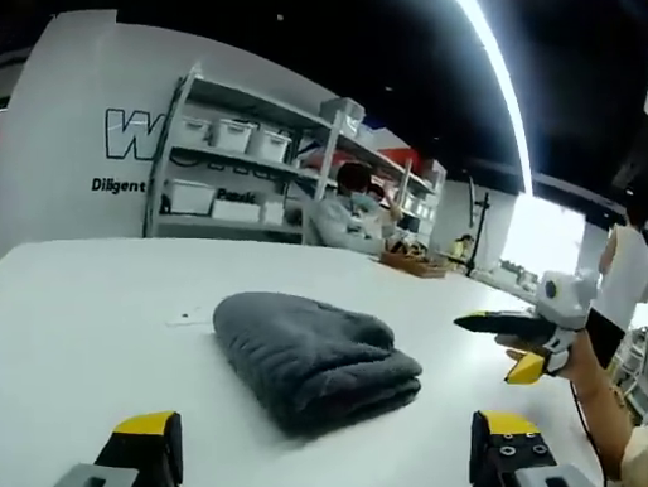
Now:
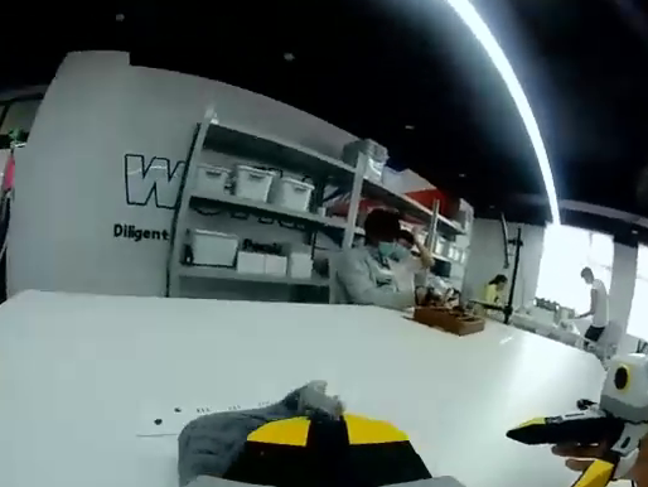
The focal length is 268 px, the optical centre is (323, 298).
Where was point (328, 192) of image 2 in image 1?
[303, 145]
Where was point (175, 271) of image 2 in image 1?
[153, 220]
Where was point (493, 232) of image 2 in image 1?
[462, 194]
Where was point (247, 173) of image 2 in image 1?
[226, 126]
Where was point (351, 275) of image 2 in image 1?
[324, 221]
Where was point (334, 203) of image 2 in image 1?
[309, 156]
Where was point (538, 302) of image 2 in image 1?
[503, 263]
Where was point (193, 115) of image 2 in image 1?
[176, 69]
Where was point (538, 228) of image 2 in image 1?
[510, 197]
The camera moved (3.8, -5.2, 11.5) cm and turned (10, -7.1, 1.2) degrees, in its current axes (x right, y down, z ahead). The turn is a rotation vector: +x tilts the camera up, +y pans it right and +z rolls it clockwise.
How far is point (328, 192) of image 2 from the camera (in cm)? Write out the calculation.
In image 1: (303, 145)
Lens distortion: too large to triangulate
Depth ≈ 296.6 cm
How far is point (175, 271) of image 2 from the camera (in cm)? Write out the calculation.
In image 1: (153, 220)
Lens distortion: too large to triangulate
Depth ≈ 171.4 cm
